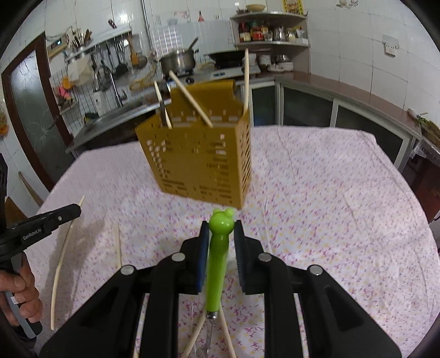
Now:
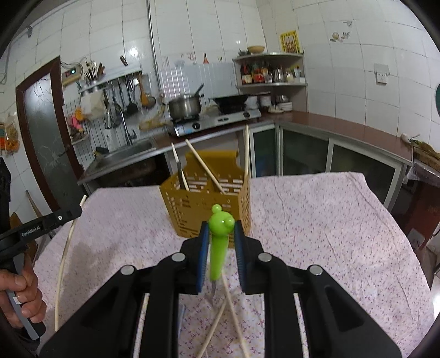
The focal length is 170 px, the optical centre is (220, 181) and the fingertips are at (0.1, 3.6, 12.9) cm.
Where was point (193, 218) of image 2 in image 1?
[177, 167]
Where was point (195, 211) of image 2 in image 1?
[179, 157]
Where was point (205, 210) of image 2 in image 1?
[192, 153]
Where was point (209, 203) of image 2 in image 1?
[197, 143]
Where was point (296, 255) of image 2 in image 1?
[309, 217]
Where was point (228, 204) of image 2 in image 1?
[222, 140]
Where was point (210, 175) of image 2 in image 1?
[199, 112]
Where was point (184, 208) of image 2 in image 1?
[166, 153]
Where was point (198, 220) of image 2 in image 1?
[184, 168]
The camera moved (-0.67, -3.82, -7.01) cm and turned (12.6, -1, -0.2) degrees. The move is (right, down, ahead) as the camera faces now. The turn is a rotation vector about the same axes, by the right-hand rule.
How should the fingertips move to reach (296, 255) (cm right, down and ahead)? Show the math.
In image 1: (309, 217)
Lens distortion: too large to triangulate
Depth by eye: about 26.8 cm
Right of the camera: about 13.9 cm
Down from the camera: about 13.6 cm
From the fingertips = (right, down, depth) - fingertips = (13.9, 13.6, 26.8) - (0.1, 3.6, 12.9) = (13.8, 10.0, 13.9) cm
Between the fingers? no
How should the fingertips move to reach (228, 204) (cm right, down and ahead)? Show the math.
In image 1: (222, 140)
Lens distortion: small
Without the rotation = (222, 140) rotated by (-12.6, 1, 0.2) degrees = (225, 178)
Shift in y = 178 - 204 = -26 px
Pixels from centre = 178 - 181 = -3 px
Depth = (focal length * move down - pixels from centre * move ahead) / shift = (170 * (-3.82) - (-3) * (-7.01)) / (-26) = (-649.4 - 21.03) / (-26) = -670.43 / (-26) = 25.8 cm
Right of the camera = (x - centre x) * depth / focal length = (228 - 220) * 25.8 / 170 = 1.2 cm
Down from the camera = (y - centre y) * depth / focal length = (204 - 181) * 25.8 / 170 = 3.5 cm
From the fingertips = (right, down, depth) - fingertips = (1.2, 3.5, 25.8) - (0.1, 3.6, 12.9) = (1.1, -0.1, 12.9) cm
Between the fingers? no
